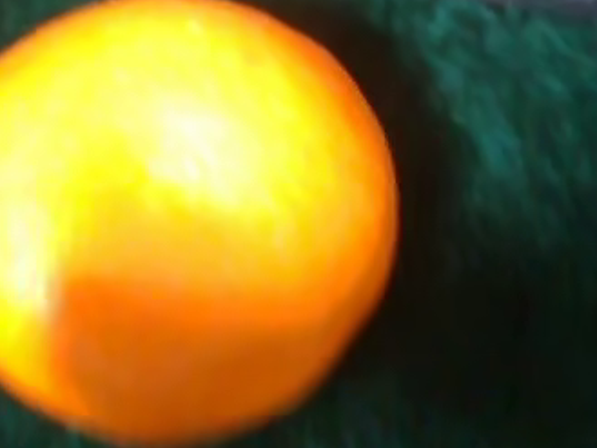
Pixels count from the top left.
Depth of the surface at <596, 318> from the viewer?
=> 20.7 centimeters
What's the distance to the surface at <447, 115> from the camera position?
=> 21.9 centimeters
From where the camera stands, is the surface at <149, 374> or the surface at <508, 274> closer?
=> The surface at <149, 374>
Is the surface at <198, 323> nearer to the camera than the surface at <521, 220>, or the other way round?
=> The surface at <198, 323>
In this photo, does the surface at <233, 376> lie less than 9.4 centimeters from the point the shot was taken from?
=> No
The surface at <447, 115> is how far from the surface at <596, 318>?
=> 4.8 centimeters
